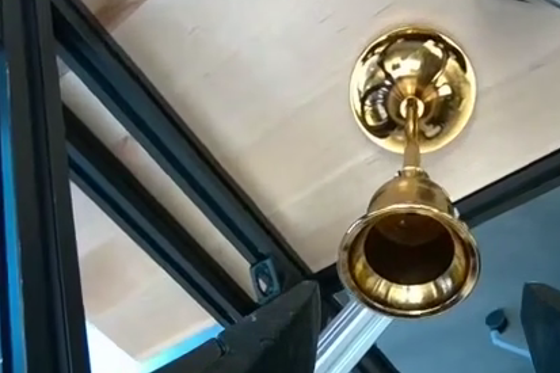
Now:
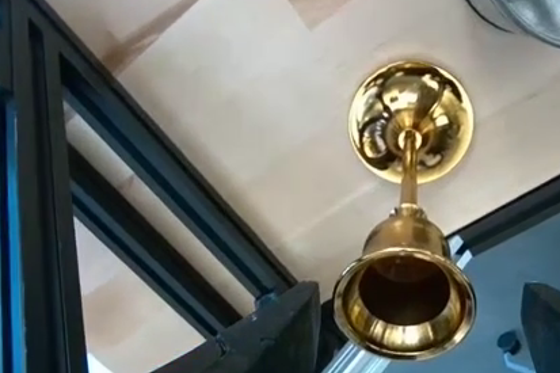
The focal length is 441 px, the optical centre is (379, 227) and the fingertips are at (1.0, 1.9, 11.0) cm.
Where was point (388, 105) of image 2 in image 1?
[390, 72]
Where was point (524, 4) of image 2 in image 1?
out of view
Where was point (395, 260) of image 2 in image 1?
[399, 220]
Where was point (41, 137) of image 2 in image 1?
[34, 91]
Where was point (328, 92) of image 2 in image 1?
[329, 56]
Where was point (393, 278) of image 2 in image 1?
[397, 241]
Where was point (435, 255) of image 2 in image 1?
[442, 212]
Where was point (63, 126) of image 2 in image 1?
[57, 83]
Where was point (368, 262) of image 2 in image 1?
[374, 219]
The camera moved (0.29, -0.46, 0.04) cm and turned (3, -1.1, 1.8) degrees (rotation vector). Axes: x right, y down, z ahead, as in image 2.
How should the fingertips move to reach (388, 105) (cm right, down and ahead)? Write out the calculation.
Same point in image 1: (390, 72)
Lens distortion: small
With the camera's turn undone = (390, 72) rotated by (-3, 1.1, -1.8) degrees = (394, 97)
Disparity in y = 97 - 105 = -8 px, too small to triangulate
Depth by eye ≈ 23.4 cm
Right of the camera = (x - centre x) · depth / focal length = (388 - 379) · 23.4 / 441 = 0.5 cm
Down from the camera = (y - centre y) · depth / focal length = (105 - 227) · 23.4 / 441 = -6.5 cm
From the fingertips = (right, down, depth) - fingertips = (0.5, -6.5, 23.4) - (1.0, 1.9, 11.0) = (-0.5, -8.4, 12.4) cm
Between the fingers? no
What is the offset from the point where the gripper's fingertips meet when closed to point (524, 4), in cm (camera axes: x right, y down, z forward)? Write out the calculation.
Same point in image 1: out of view, so can't triangulate
Depth by eye ≈ 13.5 cm
Right of the camera = (x - centre x) · depth / focal length = (524 - 379) · 13.5 / 441 = 4.4 cm
Down from the camera = (y - centre y) · depth / focal length = (4 - 227) · 13.5 / 441 = -6.8 cm
From the fingertips = (right, down, depth) - fingertips = (4.4, -6.8, 13.5) - (1.0, 1.9, 11.0) = (3.4, -8.7, 2.5) cm
Between the fingers? no
